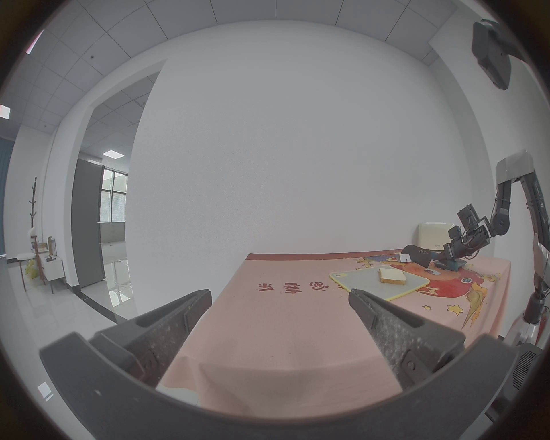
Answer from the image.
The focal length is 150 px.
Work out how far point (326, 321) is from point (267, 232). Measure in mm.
distance from point (326, 321) to point (267, 232) is roughly 518 mm
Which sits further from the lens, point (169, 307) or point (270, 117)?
Given point (270, 117) and point (169, 307), the farther one from the lens is point (270, 117).
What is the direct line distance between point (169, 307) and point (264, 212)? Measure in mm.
Point (169, 307) and point (264, 212) are 649 mm apart.
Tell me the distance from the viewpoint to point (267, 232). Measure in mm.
The camera is separated from point (267, 232) by 706 mm.
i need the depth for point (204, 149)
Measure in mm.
The distance between the camera and point (204, 149) comes out to 682 mm.
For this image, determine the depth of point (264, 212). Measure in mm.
From the look of it, point (264, 212) is 706 mm from the camera.
